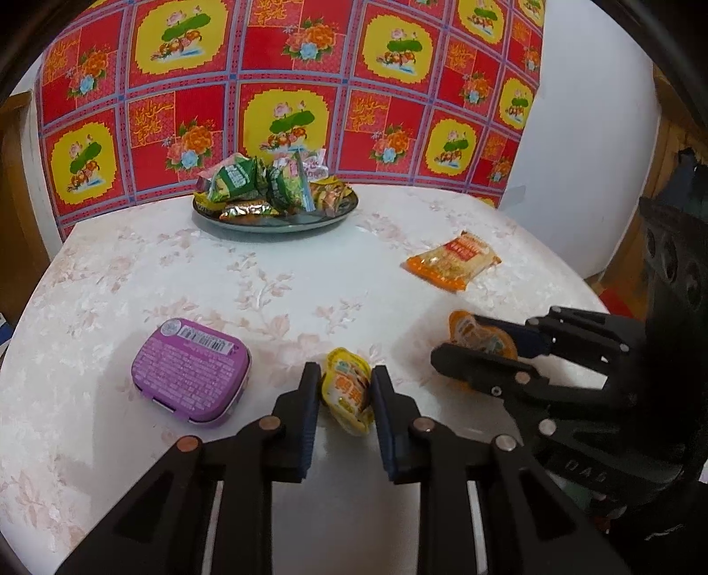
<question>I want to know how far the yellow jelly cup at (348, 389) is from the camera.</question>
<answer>10.3 cm</answer>
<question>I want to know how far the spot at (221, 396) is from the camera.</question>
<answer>10.0 cm</answer>
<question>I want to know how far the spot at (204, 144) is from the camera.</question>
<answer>26.8 cm</answer>
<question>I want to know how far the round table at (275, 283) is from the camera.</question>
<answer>18.3 cm</answer>
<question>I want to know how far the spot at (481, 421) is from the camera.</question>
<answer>12.2 cm</answer>
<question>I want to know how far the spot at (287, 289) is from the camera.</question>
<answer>18.0 cm</answer>
